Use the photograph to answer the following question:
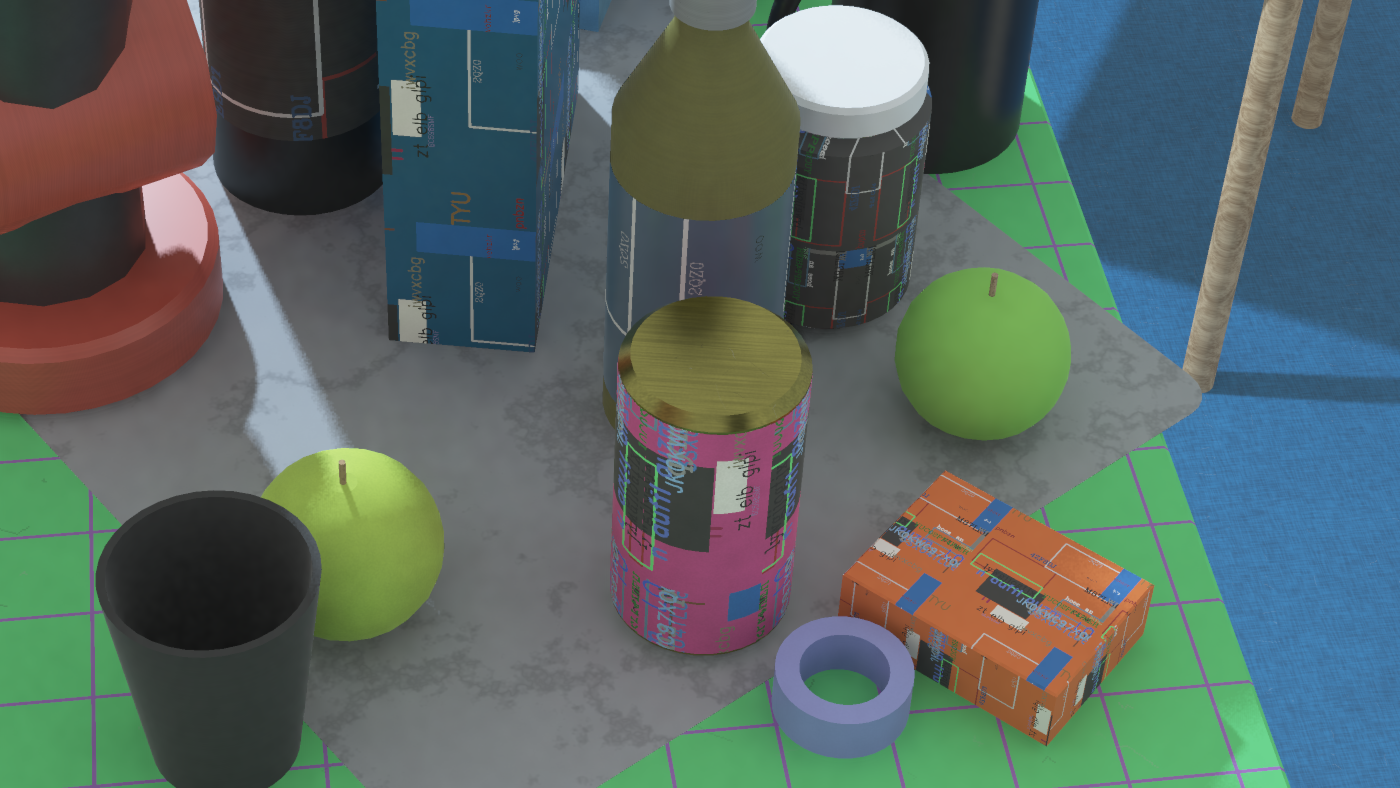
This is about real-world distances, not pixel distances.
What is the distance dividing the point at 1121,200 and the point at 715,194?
1678mm

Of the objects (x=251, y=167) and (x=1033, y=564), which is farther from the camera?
(x=251, y=167)

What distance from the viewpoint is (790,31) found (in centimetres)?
115.3

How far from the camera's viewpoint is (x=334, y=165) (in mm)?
1223

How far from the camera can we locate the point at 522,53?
1.08 m

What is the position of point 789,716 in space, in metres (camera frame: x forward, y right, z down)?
(1.048, 0.031, 0.112)

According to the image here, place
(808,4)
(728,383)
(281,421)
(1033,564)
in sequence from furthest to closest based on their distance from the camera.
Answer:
(808,4) > (281,421) > (1033,564) > (728,383)

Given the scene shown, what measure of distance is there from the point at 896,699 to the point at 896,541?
0.07 meters

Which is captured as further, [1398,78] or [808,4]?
[1398,78]

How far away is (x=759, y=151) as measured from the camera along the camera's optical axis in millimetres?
1050

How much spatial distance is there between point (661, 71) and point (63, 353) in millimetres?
259

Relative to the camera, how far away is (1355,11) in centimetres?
289.9

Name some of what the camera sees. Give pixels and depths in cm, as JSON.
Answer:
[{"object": "box", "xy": [998, 605], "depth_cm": 106.5}, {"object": "jar", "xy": [852, 160], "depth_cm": 113.4}]

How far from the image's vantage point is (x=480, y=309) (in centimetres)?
117.1

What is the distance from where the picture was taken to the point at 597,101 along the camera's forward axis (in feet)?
4.26

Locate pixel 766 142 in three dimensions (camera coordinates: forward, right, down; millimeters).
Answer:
(1051, 23, -88)

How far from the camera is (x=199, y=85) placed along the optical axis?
43.20 inches

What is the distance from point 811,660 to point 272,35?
32.9cm
